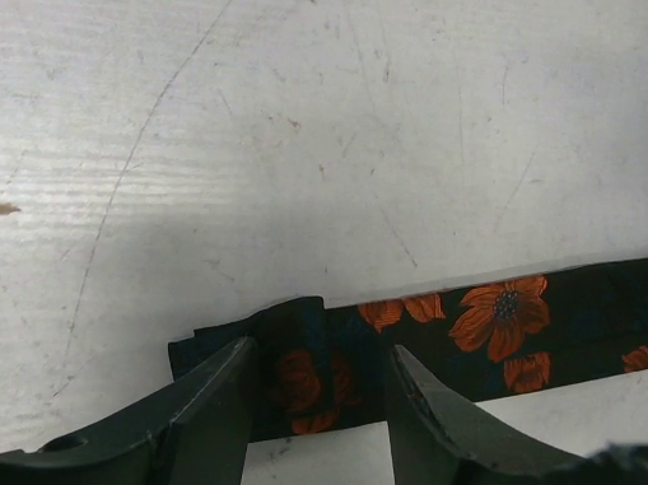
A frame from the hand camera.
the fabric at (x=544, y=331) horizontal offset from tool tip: 8.8 cm to the right
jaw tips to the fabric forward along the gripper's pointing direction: 3.6 cm
